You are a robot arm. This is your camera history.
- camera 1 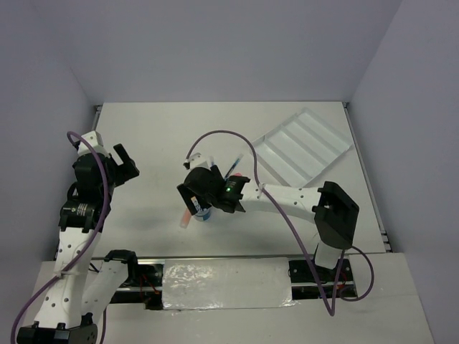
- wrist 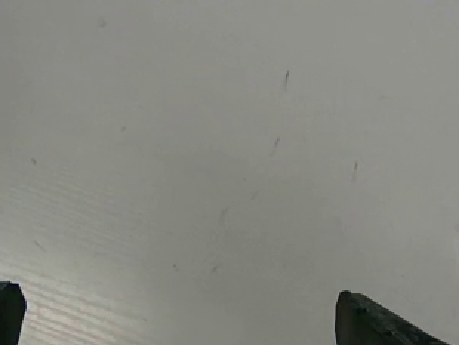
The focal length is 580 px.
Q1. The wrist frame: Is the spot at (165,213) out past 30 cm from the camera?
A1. Yes

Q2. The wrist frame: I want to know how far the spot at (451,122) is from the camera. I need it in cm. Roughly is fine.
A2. About 48 cm.

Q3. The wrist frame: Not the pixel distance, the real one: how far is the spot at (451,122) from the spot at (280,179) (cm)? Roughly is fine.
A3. Approximately 16 cm.

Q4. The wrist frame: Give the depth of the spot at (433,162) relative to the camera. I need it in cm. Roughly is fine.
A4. Around 46 cm.

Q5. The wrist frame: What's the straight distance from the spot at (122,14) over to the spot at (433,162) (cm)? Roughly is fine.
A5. Around 26 cm, point to point.

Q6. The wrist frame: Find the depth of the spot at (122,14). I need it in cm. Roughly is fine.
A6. Somewhere near 44 cm.

